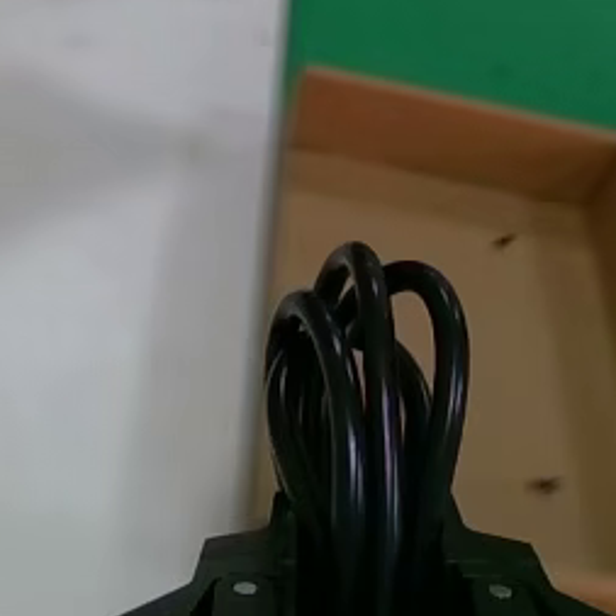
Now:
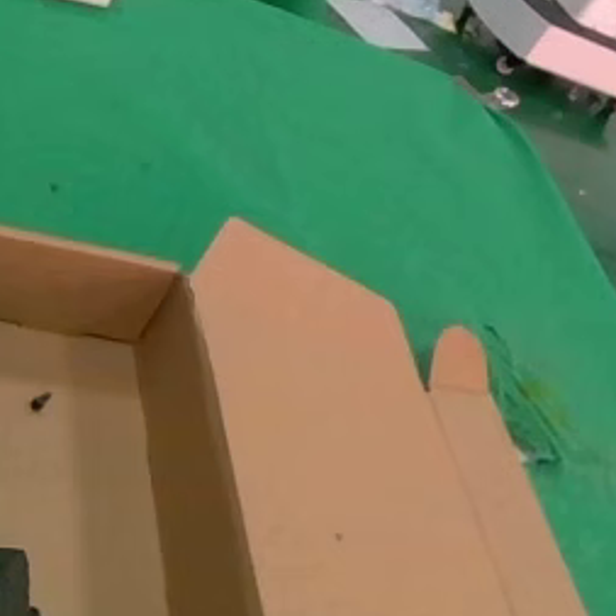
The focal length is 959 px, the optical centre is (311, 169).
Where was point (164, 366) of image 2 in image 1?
[613, 220]
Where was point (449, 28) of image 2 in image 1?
out of view
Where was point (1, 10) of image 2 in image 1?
out of view
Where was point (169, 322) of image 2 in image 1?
out of view
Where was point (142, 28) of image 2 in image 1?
out of view
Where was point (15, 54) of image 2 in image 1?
out of view
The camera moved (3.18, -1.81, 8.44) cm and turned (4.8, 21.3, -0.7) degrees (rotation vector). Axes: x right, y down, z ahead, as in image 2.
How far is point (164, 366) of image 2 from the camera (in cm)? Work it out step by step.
In image 1: (613, 220)
Lens distortion: small
With the camera's turn undone = (613, 220) rotated by (-4.8, -21.3, 0.7) degrees = (247, 299)
Shift in x = 247 - 164 = 83 px
Pixels from centre = 247 - 311 = -64 px
Depth = (focal length * move right - pixels from centre * move ahead) / shift = (959 * 3.18 - (-64) * 8.44) / 83 = (3049.62 - (-540.16)) / 83 = 3589.78 / 83 = 43.3 cm
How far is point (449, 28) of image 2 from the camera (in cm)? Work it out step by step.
In image 1: out of view, so can't triangulate
Depth by eye: about 330.9 cm
